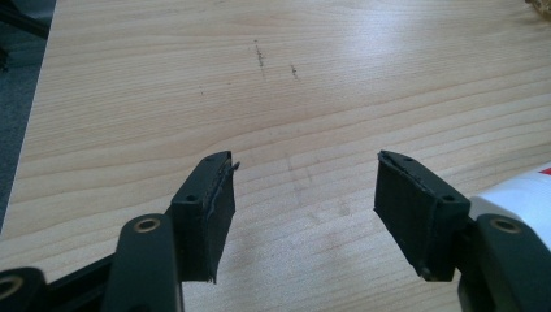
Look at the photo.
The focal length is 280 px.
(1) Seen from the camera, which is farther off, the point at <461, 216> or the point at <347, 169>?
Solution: The point at <347, 169>.
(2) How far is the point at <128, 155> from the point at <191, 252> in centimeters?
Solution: Approximately 11.3 cm.
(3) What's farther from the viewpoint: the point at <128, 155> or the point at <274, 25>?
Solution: The point at <274, 25>.
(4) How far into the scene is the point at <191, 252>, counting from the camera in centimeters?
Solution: Approximately 7.2 cm.
